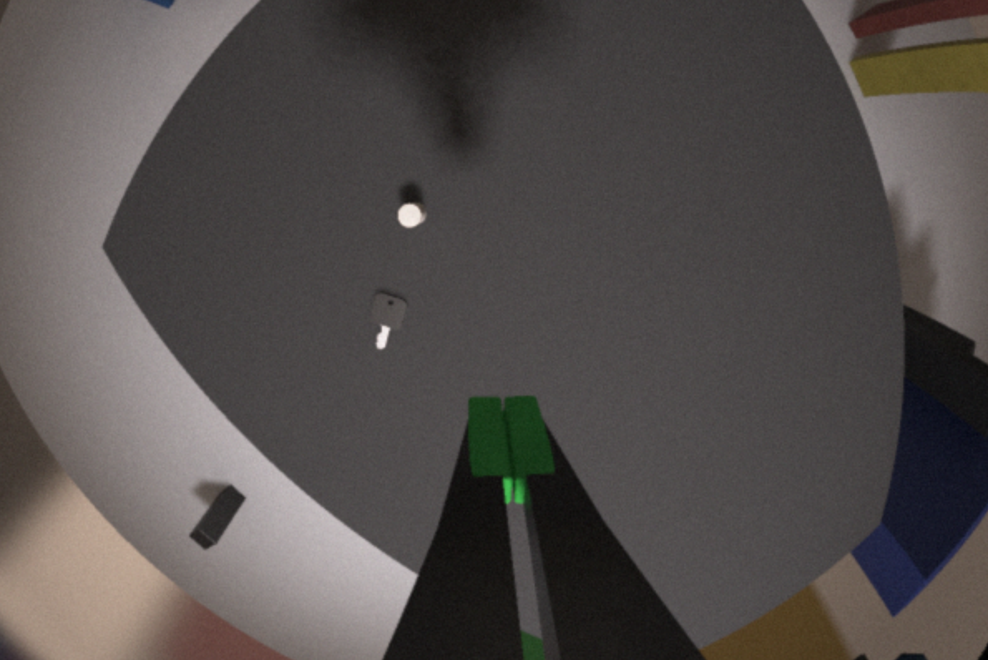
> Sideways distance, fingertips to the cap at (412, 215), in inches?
1.8 to the left
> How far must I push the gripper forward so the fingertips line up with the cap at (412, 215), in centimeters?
12.2
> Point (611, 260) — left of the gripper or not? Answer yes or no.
no
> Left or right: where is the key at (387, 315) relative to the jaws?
left
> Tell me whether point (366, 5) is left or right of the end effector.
left
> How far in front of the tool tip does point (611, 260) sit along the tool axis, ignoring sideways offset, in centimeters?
13.6
